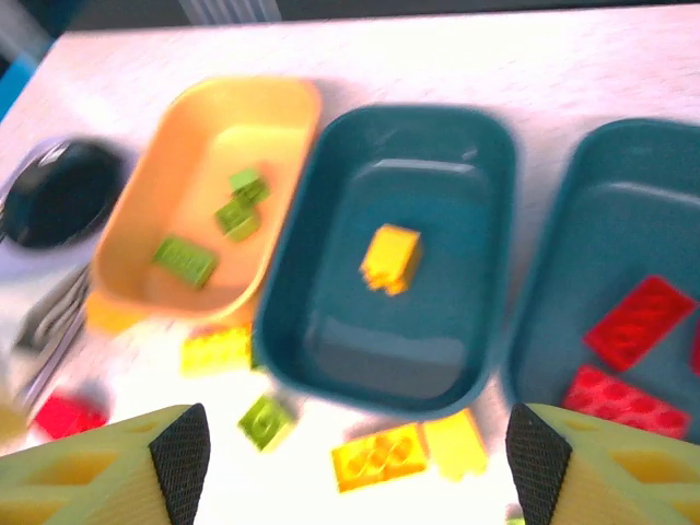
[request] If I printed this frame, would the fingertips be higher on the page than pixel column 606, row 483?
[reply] yes
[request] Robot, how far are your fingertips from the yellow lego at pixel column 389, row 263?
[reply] ~10in
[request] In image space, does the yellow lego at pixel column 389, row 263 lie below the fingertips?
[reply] no
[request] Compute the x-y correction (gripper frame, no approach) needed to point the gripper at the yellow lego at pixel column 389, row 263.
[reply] right 1in, down 3in
